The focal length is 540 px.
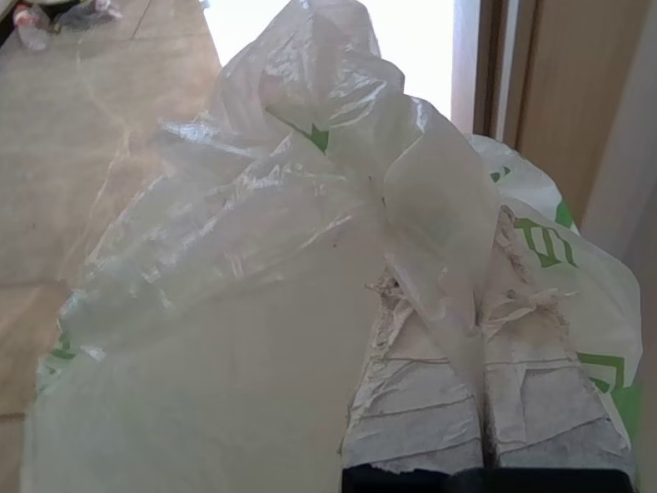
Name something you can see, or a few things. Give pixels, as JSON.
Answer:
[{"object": "crinkled trash bag", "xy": [249, 276]}]

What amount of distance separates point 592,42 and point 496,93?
10.1cm

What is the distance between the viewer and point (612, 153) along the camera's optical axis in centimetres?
42.3

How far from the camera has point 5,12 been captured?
5.440 feet

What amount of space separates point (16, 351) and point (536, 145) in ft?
2.912

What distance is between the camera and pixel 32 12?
1592mm

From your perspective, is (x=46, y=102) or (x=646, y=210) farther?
(x=46, y=102)

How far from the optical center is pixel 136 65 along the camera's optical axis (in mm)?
1466

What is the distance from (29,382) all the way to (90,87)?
32.01 inches

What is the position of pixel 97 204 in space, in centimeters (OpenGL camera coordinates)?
(-45.3, 8.4, -114.4)

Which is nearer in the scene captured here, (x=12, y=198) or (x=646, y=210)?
(x=646, y=210)

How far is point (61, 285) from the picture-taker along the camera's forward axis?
1023 mm

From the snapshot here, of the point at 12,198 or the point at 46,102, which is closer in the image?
the point at 12,198

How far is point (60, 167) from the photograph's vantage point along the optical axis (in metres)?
1.237

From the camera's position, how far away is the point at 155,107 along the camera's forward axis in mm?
1339

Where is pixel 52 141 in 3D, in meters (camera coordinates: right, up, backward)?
(-0.611, 0.236, -1.303)

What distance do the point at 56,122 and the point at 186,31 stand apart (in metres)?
0.438

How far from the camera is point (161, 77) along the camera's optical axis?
1415 mm
